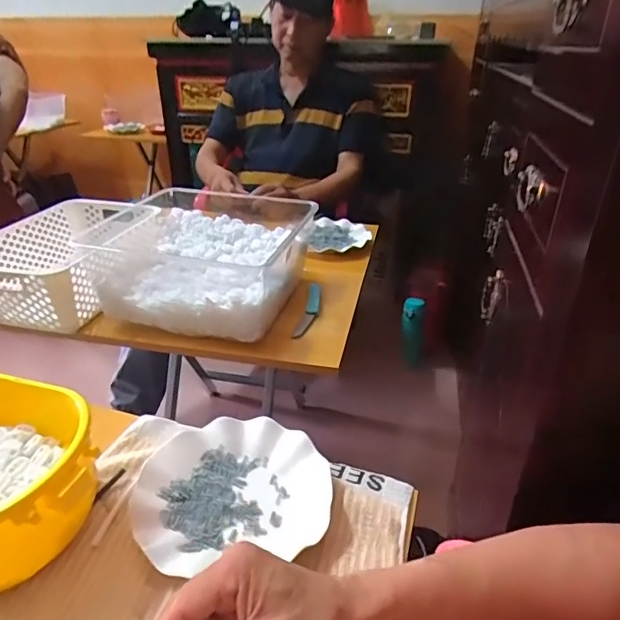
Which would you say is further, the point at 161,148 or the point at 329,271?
the point at 161,148

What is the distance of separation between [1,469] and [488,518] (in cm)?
129.1

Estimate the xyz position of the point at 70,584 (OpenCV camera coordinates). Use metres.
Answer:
(-0.199, 0.228, 0.404)

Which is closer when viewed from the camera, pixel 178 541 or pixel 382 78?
pixel 178 541

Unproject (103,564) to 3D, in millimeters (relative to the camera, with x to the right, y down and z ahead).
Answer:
(-178, 220, 418)

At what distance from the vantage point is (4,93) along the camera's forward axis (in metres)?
1.57

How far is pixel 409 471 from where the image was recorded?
1.41 metres

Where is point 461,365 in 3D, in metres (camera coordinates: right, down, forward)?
(0.441, 0.161, 1.414)

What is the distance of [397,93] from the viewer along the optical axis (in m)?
1.50

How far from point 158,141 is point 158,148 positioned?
6.2 centimetres

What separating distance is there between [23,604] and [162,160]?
217.9 centimetres

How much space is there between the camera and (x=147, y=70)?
230.7 centimetres

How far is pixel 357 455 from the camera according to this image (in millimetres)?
1397

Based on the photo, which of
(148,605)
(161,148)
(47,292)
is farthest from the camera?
(161,148)

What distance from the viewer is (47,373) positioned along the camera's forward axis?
2016 mm

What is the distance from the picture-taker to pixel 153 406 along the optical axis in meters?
1.21

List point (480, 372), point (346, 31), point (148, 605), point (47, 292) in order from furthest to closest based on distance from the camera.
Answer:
point (346, 31), point (480, 372), point (47, 292), point (148, 605)

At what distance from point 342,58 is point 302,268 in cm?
85.4

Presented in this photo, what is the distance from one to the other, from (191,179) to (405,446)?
1249 mm

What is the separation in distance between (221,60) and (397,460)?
1.33 metres

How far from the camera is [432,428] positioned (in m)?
1.42

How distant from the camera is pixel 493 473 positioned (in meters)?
1.39

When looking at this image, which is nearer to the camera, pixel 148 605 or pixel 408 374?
pixel 148 605
